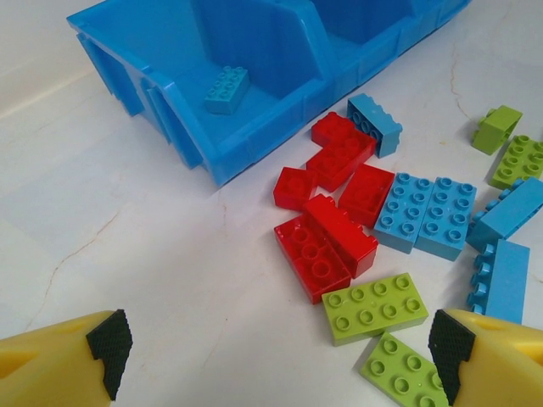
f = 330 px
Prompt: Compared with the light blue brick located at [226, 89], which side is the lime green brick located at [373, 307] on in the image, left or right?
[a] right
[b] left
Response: a

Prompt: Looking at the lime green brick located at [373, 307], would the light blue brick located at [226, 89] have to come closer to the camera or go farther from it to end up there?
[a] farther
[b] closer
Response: b

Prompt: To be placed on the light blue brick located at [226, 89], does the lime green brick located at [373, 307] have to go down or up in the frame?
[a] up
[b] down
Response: a

